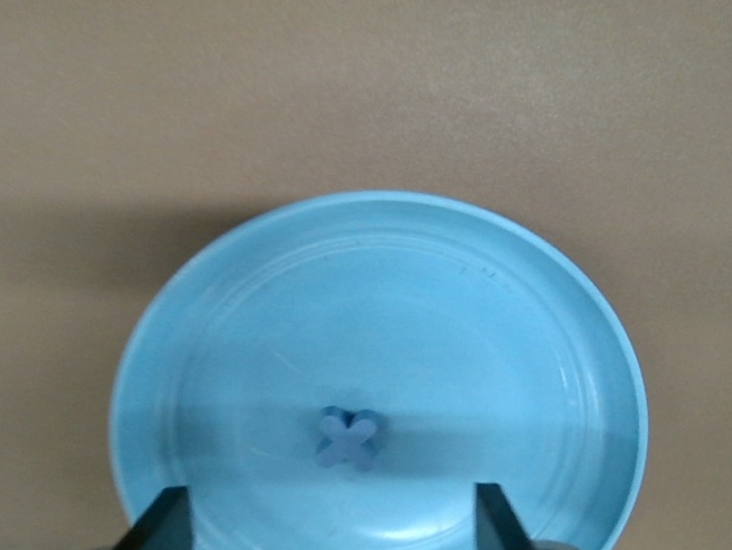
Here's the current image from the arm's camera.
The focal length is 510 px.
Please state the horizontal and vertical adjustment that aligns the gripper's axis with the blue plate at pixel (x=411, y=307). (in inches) right by 1, up by 2
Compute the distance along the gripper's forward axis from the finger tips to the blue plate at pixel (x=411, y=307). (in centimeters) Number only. 3
